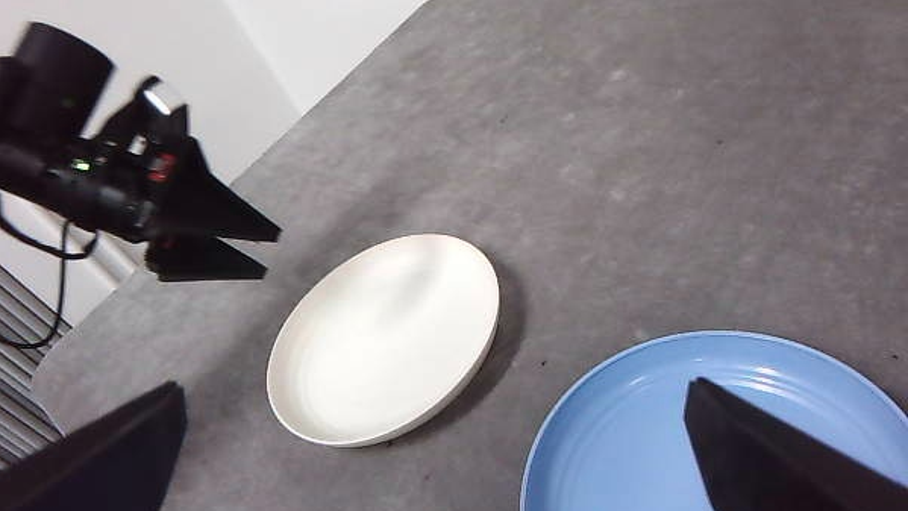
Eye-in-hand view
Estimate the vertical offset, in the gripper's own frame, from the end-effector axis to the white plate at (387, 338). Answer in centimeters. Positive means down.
20.5
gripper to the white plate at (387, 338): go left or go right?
left
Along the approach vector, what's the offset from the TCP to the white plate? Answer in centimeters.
38.2
